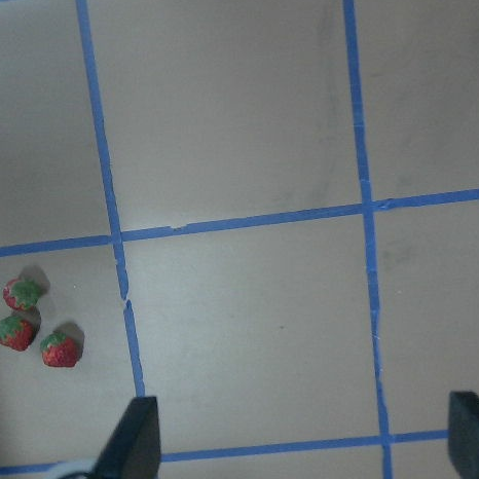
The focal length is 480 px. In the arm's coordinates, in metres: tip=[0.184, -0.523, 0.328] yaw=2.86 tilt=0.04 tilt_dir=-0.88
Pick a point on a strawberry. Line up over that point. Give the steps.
Strawberry: at (14, 334)
Spot straight below the gripper: (291, 268)
Offset right in the image ≈ -0.266 m
Offset up in the image ≈ -0.054 m
Image right, in the arm's axes = (cos(yaw), sin(yaw)) = (cos(2.86), sin(2.86)) = (-0.961, 0.278)
Image up, in the arm's axes = (-sin(yaw), cos(yaw)) = (-0.278, -0.961)
Move = offset right × image right + offset up × image up = -0.266 × (-0.961, 0.278) + (-0.054) × (-0.278, -0.961) = (0.271, -0.022) m
Target = tip + move = (0.184, -0.523) + (0.271, -0.022) = (0.455, -0.545) m
Length of the move = √(0.271² + (-0.022)²) = 0.272 m
Lined up before the move (within 0.02 m)? 0.272 ≥ 0.02, so no
